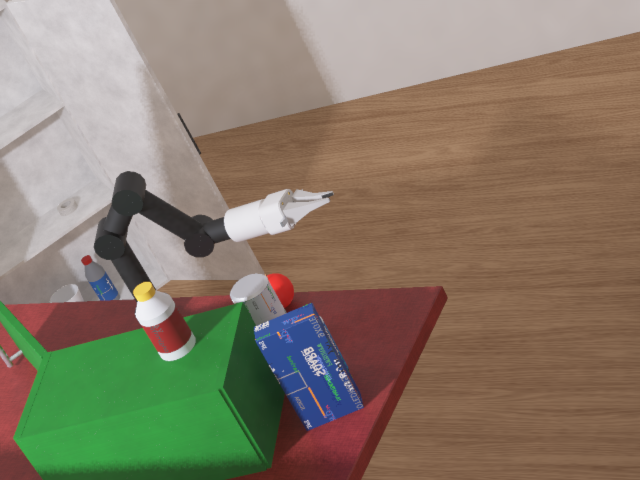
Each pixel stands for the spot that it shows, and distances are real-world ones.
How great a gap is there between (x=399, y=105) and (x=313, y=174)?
35.6 cm

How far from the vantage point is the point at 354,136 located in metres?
4.83

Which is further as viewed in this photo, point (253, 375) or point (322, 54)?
point (322, 54)

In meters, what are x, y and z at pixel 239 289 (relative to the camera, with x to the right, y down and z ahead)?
(-0.128, 0.079, 2.547)

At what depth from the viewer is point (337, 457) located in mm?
2328

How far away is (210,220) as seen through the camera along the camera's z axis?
278.8 centimetres

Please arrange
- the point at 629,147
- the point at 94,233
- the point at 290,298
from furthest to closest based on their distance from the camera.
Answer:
the point at 94,233 > the point at 629,147 > the point at 290,298

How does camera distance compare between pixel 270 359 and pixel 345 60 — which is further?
pixel 345 60

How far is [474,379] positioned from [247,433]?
148.2cm

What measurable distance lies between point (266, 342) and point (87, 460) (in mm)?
341

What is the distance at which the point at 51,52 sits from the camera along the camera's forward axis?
4.16 m

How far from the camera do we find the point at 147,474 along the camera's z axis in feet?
7.88

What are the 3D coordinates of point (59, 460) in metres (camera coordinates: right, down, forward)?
(-0.392, 0.332, 2.406)

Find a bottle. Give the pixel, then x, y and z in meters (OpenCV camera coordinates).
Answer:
[163, 322], at (-0.229, 0.121, 2.343)

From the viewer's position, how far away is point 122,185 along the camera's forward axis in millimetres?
2627

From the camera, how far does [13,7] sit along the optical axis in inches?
161.41

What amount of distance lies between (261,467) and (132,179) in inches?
22.13

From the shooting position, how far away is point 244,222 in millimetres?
2704
